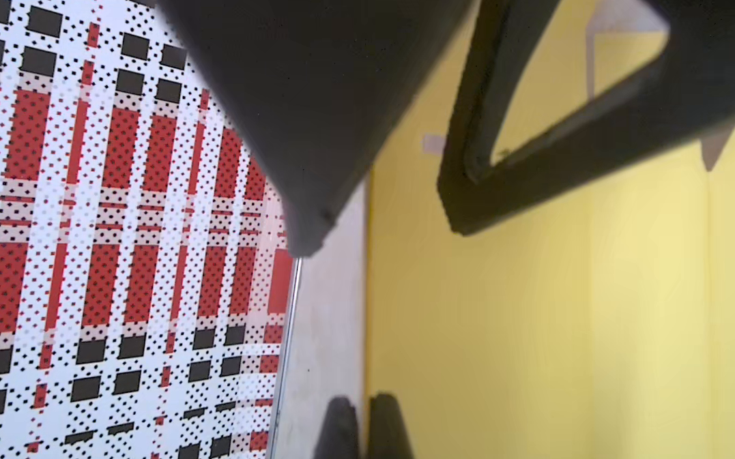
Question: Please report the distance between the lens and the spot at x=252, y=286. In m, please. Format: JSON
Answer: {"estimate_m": 0.51}

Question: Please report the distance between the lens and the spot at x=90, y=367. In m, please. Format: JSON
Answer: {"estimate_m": 0.43}

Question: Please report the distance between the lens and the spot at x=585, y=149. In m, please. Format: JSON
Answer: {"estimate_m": 0.07}

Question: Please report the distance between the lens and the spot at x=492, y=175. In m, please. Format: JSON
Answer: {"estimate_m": 0.09}

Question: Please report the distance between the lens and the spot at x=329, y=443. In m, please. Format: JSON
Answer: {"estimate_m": 0.08}

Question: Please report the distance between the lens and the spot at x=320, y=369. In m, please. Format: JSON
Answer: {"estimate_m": 0.43}

